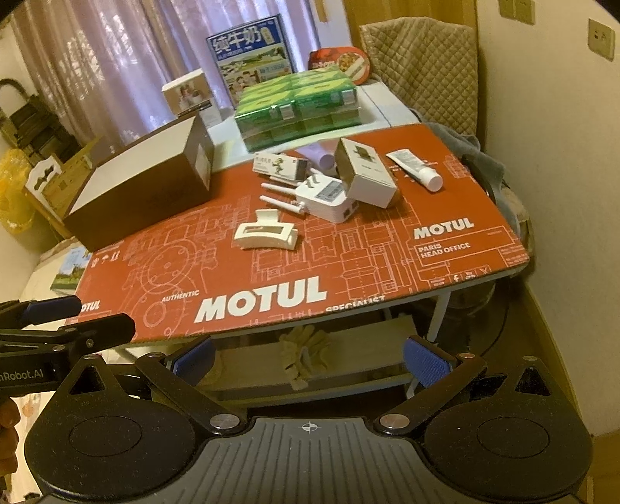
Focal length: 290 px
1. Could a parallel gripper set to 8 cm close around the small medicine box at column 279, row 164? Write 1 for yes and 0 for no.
1
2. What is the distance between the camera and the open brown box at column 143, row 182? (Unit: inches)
I'd say 18.3 in.
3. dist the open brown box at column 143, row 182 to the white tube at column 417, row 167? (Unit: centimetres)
Roughly 48.7 cm in a straight line.
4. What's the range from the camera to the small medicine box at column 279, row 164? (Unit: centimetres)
48.0 cm, roughly.
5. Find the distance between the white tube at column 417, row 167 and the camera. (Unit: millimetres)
The depth is 422 mm.
